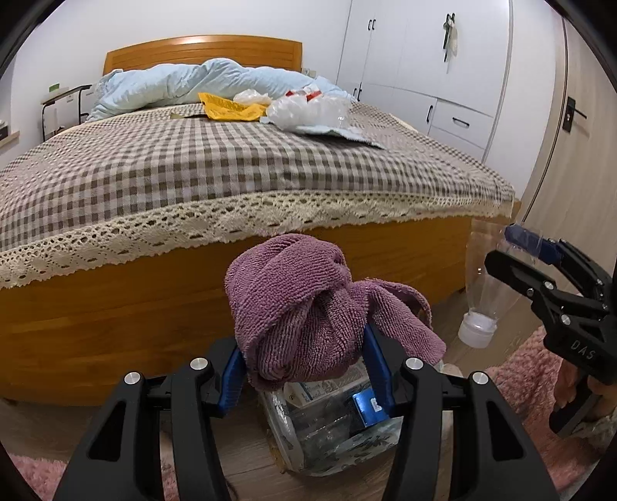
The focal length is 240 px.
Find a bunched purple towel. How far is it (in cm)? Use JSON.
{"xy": [292, 301], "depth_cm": 8.4}
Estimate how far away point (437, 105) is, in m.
1.09
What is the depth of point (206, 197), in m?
0.17
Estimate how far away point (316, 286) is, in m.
0.09
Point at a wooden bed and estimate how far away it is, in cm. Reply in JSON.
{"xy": [115, 328], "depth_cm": 18.3}
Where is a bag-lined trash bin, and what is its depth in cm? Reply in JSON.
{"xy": [292, 451], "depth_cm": 23.0}
